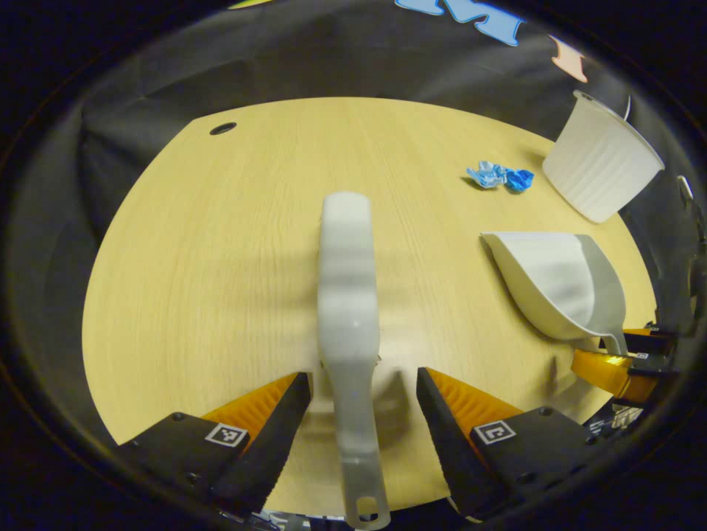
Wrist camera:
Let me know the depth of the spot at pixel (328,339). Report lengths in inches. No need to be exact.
around 5 in
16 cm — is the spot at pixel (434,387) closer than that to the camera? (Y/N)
Y
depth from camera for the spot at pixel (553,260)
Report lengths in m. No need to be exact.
around 0.23 m
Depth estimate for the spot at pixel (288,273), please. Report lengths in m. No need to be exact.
around 0.20 m
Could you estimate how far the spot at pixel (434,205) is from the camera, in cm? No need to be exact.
around 25 cm
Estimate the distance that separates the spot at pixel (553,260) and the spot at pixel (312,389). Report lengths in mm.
around 321 mm
